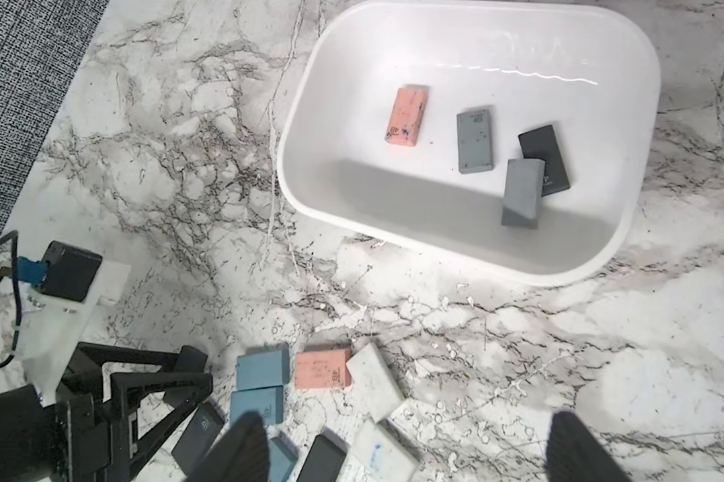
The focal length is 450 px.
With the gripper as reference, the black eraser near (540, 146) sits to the right.
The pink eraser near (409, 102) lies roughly 30.6 centimetres from the fingertips.
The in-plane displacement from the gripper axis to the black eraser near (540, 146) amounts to 9.2 centimetres to the right and 3.3 centimetres down.
